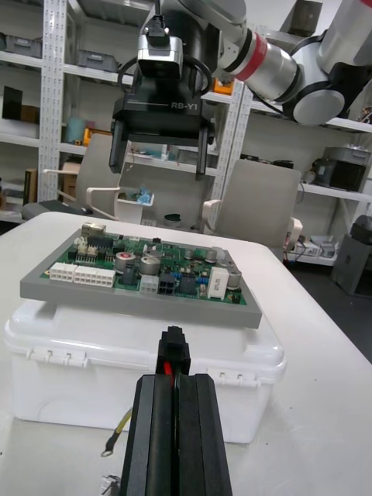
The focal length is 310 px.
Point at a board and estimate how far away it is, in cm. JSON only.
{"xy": [148, 271], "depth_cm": 27.4}
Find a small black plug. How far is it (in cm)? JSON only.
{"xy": [174, 346], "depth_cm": 12.5}
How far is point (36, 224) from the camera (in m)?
0.830
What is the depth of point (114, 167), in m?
0.365
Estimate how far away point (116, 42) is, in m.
2.566
